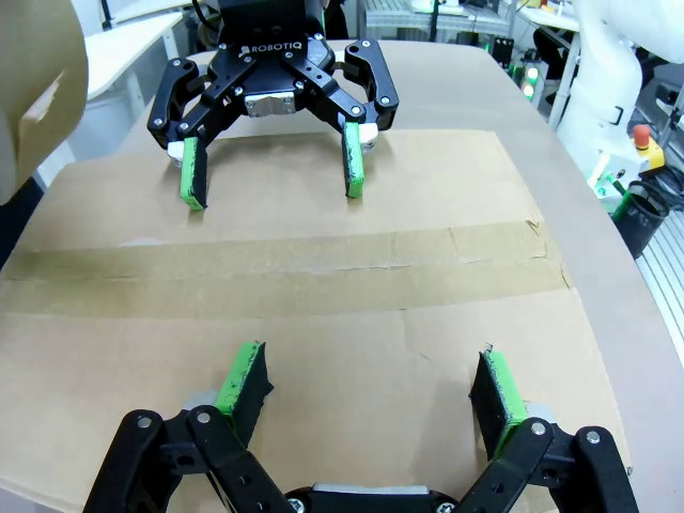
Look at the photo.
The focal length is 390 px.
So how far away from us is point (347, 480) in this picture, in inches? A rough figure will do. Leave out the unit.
5

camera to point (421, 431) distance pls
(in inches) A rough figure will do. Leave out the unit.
5

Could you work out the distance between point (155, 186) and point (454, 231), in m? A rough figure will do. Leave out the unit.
0.19

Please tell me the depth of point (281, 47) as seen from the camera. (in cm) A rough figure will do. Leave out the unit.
21

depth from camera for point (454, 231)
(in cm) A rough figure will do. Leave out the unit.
20

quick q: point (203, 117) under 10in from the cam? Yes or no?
yes

